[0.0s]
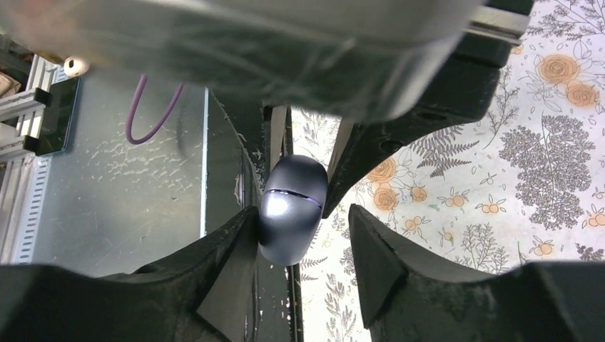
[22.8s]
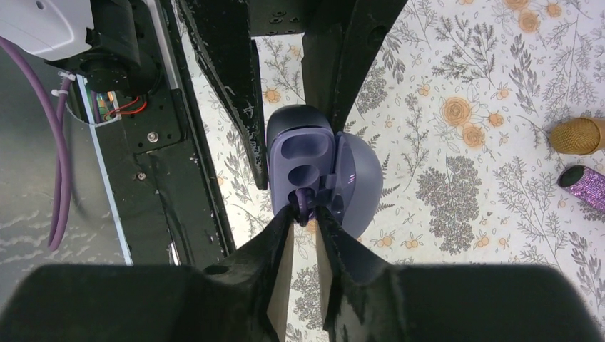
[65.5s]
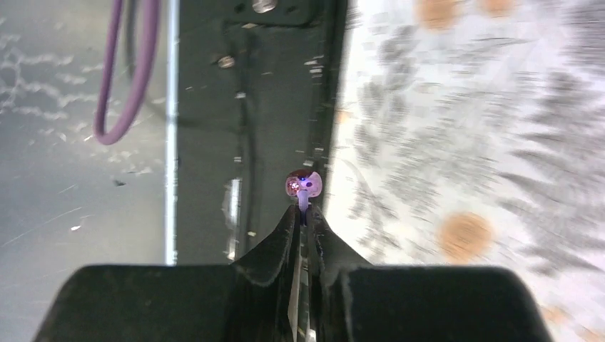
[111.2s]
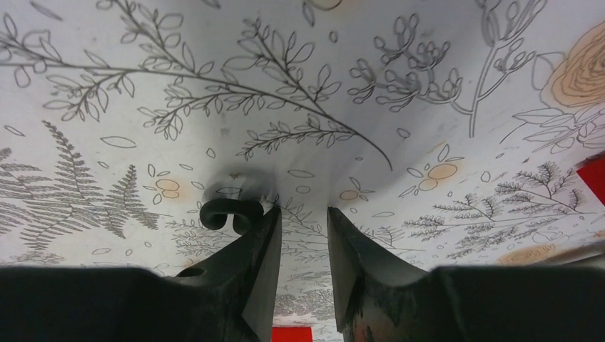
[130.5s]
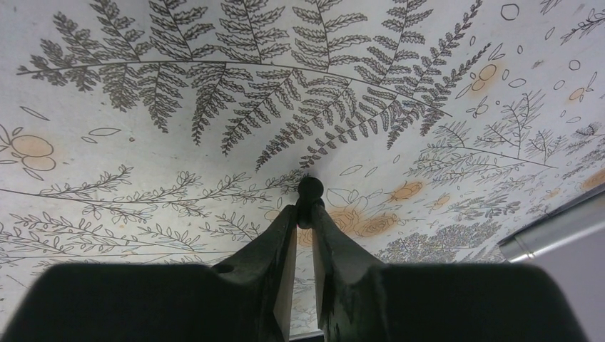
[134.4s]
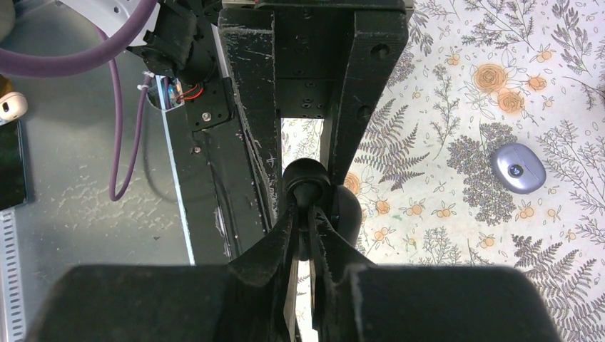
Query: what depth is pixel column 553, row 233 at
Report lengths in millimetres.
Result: 370
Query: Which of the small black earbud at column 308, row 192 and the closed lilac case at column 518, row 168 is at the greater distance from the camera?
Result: closed lilac case
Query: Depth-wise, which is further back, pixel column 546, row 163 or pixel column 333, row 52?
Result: pixel column 546, row 163
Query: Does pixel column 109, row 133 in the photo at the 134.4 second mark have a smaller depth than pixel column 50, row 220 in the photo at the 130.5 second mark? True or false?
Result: False
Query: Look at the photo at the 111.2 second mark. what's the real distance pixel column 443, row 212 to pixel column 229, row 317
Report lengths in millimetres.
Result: 142
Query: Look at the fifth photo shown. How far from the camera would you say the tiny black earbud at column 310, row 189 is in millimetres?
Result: 152
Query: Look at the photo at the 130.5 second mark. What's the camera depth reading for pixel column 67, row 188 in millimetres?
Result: 116
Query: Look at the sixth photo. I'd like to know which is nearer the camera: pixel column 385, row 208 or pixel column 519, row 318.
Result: pixel column 519, row 318
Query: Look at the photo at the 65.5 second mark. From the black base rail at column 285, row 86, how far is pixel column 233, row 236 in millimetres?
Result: 140
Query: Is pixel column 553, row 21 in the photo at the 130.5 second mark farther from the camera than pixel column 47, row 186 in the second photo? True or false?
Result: False
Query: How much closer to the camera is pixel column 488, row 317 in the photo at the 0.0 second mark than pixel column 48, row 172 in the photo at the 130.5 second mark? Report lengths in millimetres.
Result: 67
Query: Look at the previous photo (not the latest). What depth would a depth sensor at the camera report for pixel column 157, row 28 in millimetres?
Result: 84
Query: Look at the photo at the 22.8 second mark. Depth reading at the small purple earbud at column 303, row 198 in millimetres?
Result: 141
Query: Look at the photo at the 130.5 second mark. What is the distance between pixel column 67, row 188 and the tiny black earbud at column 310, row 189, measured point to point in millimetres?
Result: 99
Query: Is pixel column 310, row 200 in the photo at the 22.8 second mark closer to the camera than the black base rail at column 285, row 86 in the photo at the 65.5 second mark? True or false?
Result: True
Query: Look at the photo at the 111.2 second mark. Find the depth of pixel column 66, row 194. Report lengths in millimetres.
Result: 123
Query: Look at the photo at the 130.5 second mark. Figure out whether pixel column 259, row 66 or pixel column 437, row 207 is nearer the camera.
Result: pixel column 259, row 66
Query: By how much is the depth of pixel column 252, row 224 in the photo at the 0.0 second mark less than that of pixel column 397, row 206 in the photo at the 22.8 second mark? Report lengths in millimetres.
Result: 282
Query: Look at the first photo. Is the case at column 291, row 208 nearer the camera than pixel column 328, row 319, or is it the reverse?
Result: case at column 291, row 208
